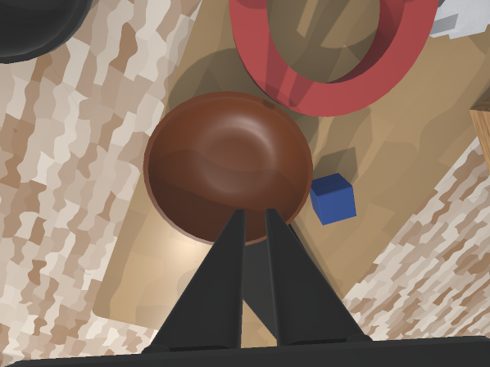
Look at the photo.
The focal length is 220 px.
The camera sees the roll of tape at [374, 72] at a depth of 13.3cm.
The camera sees the gear at [474, 2] at a depth of 12.8cm.
The camera sees the bowl at [226, 165] at a depth of 16.7cm.
The camera sees the block at [333, 198] at a depth of 16.0cm.
The camera sees pixel [348, 157] at a depth of 17.8cm.
The camera sees pixel [156, 258] at a depth of 19.7cm.
Measured in the wrist cam image, the roll of tape at [374, 72]'s vertical distance from the end effector's aim line is 6.3cm up.
Ignoring sideways offset, pixel [39, 71] is ahead of the fingertips along the gripper's pointing direction by 6.9cm.
